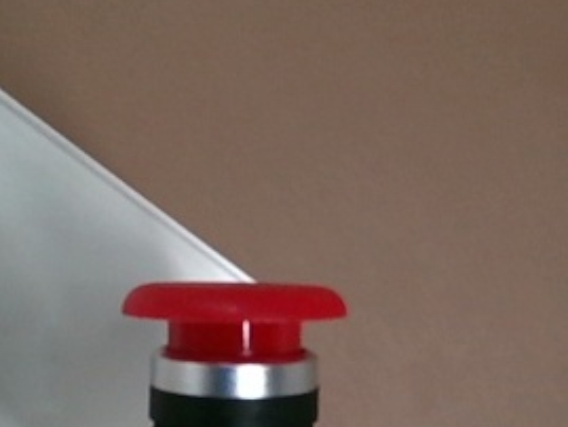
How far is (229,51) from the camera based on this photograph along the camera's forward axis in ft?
1.254

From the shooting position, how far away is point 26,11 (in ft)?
1.229

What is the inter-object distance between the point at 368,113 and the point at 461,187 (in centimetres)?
5.6

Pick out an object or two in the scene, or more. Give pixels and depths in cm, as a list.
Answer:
- button (231, 409): 13.3 cm

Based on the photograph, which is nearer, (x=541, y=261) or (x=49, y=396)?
(x=49, y=396)

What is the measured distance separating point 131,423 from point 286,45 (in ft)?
0.650

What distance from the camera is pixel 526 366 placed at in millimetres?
384

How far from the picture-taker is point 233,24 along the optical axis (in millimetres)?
384

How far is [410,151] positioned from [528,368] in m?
0.118

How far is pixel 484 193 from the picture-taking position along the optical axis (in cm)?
38.9

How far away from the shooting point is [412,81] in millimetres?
390

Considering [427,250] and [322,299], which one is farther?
[427,250]

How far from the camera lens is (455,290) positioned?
384 mm

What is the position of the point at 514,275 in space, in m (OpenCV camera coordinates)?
(0.110, 0.030, 0.387)

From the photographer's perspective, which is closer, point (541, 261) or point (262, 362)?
point (262, 362)

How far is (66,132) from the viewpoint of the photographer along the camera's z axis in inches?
14.68

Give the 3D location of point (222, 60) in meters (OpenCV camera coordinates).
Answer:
(-0.028, -0.070, 0.382)

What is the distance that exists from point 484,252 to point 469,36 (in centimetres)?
10.3
